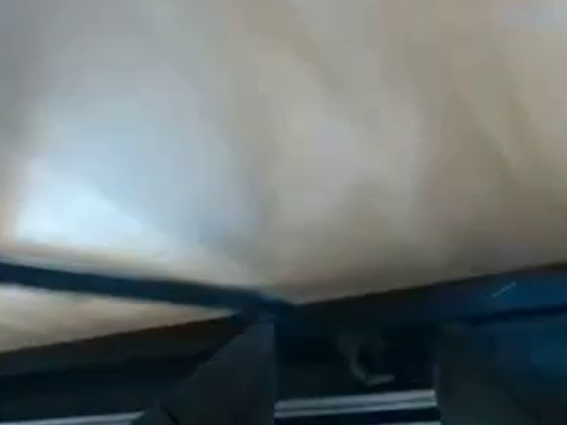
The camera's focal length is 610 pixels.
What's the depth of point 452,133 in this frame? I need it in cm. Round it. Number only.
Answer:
7
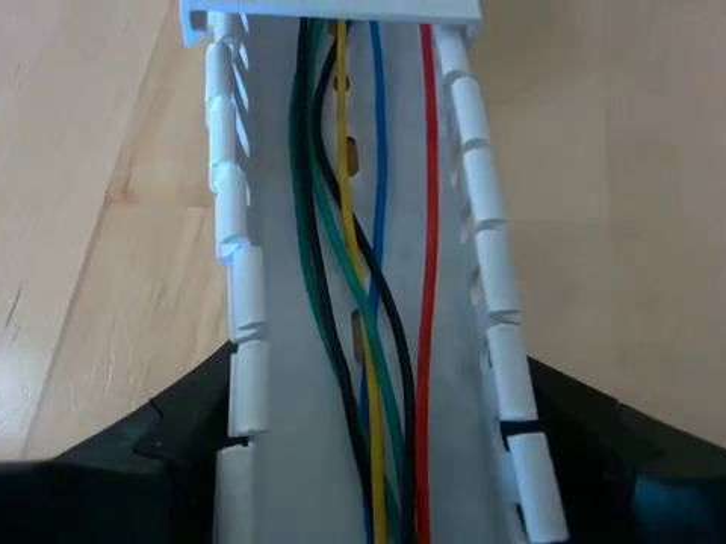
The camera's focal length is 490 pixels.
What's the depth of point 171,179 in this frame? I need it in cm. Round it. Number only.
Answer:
11
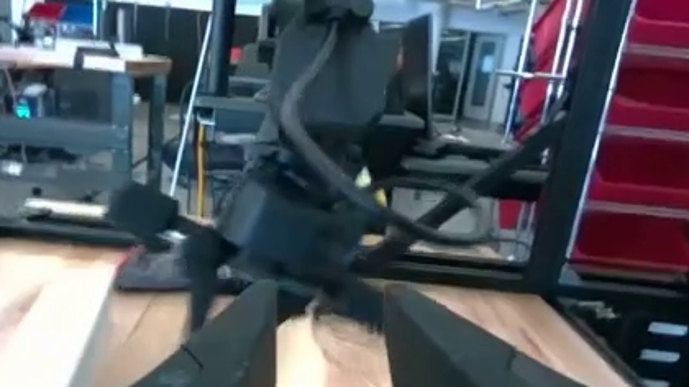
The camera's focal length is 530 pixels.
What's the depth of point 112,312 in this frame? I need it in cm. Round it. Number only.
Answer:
52
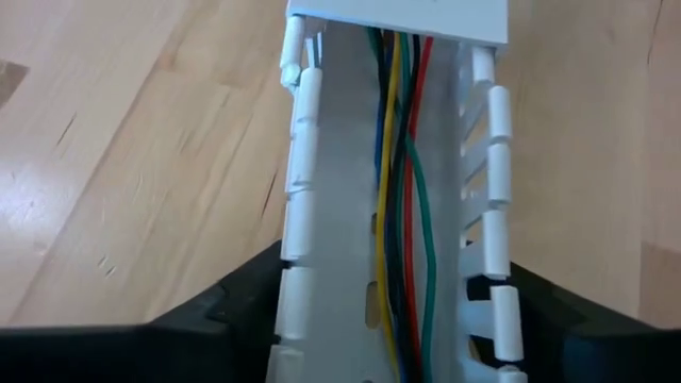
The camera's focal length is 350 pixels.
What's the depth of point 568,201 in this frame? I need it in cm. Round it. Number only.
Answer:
10
